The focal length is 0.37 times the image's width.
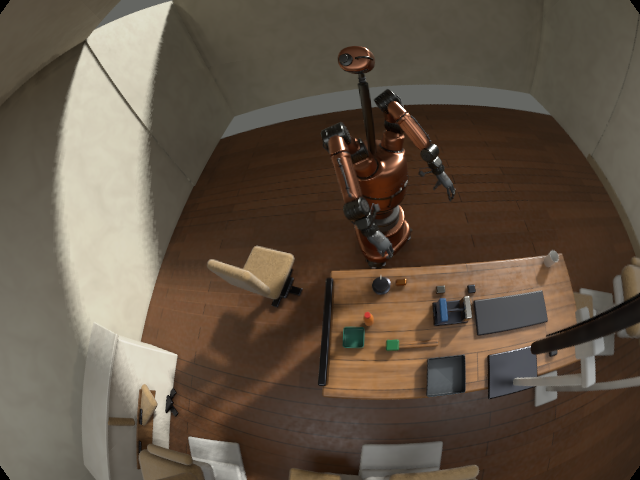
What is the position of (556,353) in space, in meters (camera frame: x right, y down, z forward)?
(1.188, 0.570, 0.653)

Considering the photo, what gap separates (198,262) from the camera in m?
2.720

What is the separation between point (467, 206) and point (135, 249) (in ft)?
13.380

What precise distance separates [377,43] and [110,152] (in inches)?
179.69

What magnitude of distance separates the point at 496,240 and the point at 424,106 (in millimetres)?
2649

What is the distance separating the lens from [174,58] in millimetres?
2701

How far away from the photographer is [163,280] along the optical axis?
2735mm

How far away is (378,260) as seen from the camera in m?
1.922

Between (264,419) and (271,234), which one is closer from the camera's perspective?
(264,419)

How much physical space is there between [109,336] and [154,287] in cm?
139.4

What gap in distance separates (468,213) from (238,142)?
3918 mm

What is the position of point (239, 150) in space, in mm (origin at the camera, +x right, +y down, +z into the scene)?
(-1425, -1584, 3811)

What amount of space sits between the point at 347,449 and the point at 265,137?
4.414 meters

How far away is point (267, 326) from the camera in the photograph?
2.095 metres

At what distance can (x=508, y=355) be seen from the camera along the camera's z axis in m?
0.766

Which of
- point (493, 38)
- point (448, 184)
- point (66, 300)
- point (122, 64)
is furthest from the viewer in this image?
point (493, 38)

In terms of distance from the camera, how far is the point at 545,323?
2.529 feet

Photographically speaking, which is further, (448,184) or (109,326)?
(109,326)

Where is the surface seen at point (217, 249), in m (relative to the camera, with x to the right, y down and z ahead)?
(-1.272, 0.118, 2.742)

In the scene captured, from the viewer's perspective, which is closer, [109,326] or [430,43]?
[109,326]

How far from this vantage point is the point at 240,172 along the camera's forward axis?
3.436 m

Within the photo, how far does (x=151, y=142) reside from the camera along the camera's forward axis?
2.656 meters

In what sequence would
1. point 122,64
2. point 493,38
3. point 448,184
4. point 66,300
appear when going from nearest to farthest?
point 448,184
point 66,300
point 122,64
point 493,38
